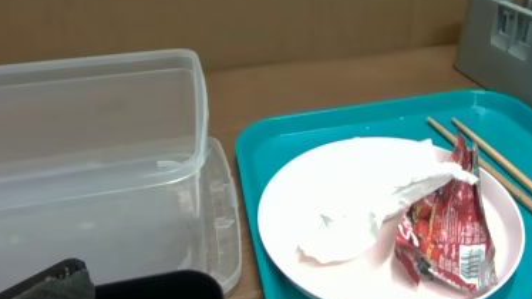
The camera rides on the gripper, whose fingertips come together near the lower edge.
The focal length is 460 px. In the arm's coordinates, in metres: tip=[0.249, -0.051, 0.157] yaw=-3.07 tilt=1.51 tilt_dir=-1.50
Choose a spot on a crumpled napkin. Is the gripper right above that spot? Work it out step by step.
Crumpled napkin: at (349, 219)
Spot straight below the gripper: below the picture
Offset right in the picture: about 0.022 m
Offset up in the picture: about 0.154 m
Picture right, in the arm's axes = (cos(yaw), sin(yaw)) = (cos(-3.07), sin(-3.07)) = (-0.997, -0.072)
Picture up, in the arm's axes = (-sin(yaw), cos(yaw)) = (0.072, -0.997)
Move = offset right * picture right + offset up * picture up = 0.022 * (-0.997, -0.072) + 0.154 * (0.072, -0.997) = (-0.011, -0.155) m
New position = tip + move = (0.249, -0.051) + (-0.011, -0.155) = (0.238, -0.206) m
Length of the move = sqrt((-0.011)^2 + (-0.155)^2) = 0.155 m
Lined up (within 0.02 m)? 0.155 >= 0.02, so no
